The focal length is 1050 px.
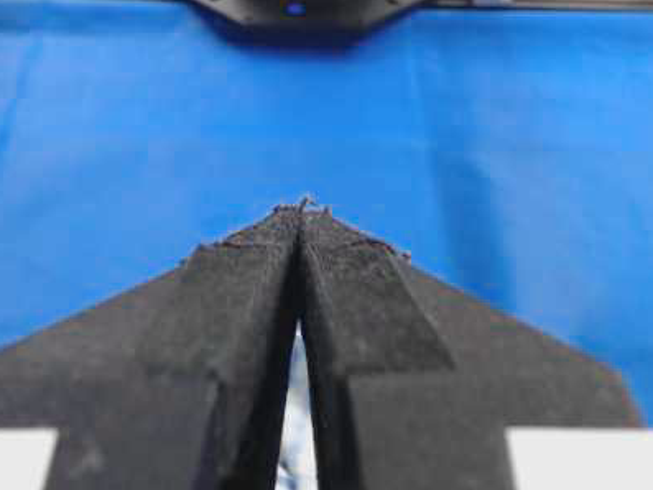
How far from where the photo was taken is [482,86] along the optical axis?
2.404 ft

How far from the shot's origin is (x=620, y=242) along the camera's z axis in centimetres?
59.8

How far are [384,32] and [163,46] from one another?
6.36 inches

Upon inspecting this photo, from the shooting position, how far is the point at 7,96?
698 mm

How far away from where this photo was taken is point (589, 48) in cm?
77.3

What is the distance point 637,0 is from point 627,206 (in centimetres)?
24.9

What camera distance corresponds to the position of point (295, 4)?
2.483 feet

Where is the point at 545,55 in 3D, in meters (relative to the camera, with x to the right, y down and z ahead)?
(0.159, -0.139, 0.763)

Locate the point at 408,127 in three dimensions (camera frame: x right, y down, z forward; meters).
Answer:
(0.054, -0.077, 0.688)

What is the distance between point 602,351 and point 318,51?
0.638 meters

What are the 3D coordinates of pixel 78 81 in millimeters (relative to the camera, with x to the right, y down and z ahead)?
(-172, -113, 713)

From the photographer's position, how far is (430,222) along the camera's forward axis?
61.0 cm

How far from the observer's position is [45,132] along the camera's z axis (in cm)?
67.1

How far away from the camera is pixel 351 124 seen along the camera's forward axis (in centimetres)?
68.8

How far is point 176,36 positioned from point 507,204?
11.04 inches

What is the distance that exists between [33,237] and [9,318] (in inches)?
18.57

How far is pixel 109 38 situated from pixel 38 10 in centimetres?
6.2

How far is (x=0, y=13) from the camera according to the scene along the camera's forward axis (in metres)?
0.760
